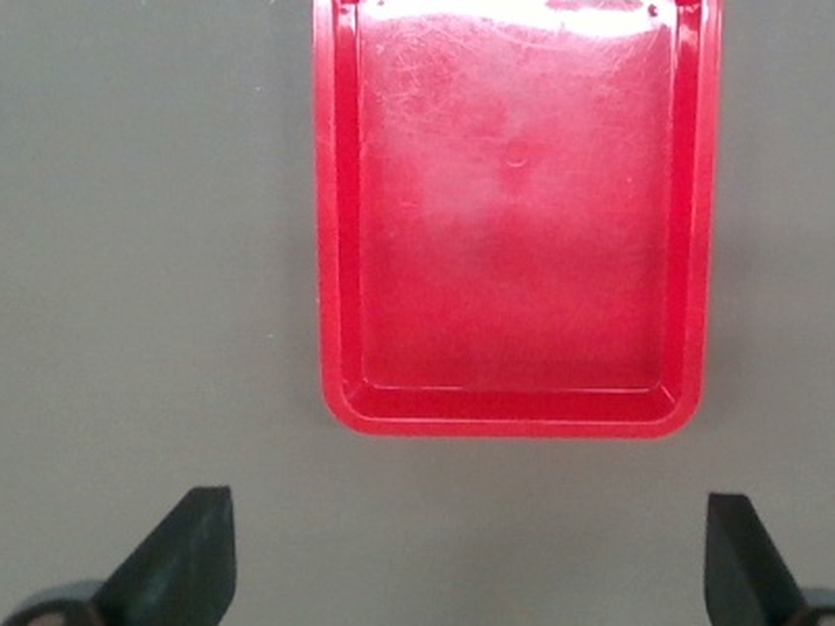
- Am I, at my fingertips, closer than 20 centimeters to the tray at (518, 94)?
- nope
